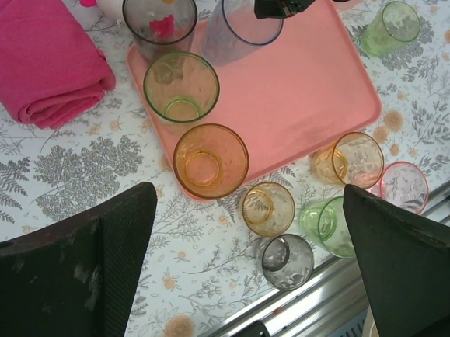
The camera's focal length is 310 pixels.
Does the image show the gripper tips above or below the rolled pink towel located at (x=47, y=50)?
below
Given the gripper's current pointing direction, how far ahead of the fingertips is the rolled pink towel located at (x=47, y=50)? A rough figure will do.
26 cm
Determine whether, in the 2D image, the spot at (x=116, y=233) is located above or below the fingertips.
below
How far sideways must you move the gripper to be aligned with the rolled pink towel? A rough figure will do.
25 cm to the left
